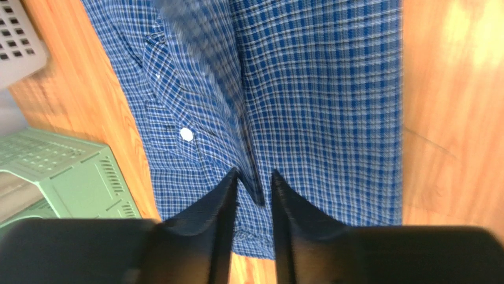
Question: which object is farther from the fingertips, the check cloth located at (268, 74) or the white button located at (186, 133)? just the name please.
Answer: the white button

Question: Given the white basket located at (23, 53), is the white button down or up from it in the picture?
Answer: down

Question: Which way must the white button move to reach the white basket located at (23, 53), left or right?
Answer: left

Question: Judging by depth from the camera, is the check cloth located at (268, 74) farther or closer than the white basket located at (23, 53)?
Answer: closer

